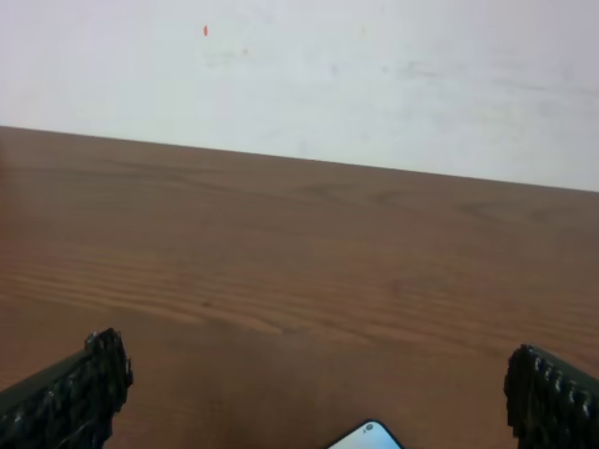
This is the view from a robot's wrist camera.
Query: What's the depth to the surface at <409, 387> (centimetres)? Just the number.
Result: 28.4
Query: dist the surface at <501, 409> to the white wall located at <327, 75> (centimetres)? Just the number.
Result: 44.7
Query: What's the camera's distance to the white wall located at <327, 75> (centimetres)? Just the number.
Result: 55.3
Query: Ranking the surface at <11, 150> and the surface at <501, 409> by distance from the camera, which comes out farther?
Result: surface at <11, 150>
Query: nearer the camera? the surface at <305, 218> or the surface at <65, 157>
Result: surface at <305, 218>
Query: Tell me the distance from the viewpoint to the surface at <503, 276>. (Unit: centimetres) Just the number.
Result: 40.0
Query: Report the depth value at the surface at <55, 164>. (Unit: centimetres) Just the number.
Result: 54.7
